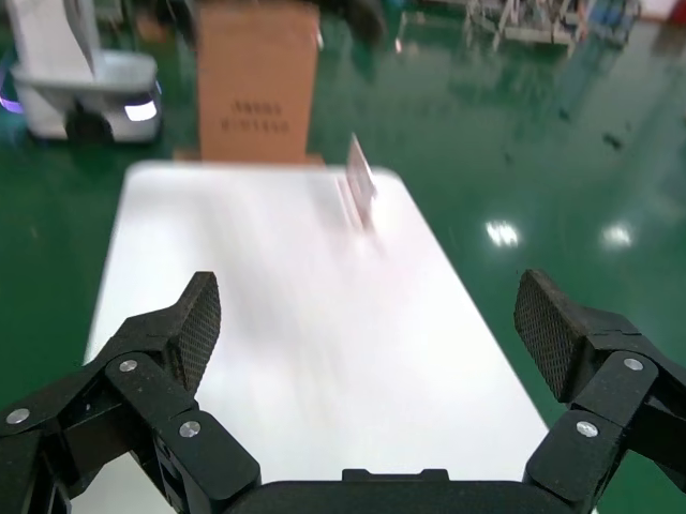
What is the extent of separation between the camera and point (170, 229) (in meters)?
0.83

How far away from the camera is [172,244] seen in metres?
0.80

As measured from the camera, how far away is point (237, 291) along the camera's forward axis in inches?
28.77

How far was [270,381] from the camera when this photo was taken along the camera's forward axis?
61.0cm

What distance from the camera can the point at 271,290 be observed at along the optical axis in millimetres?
740
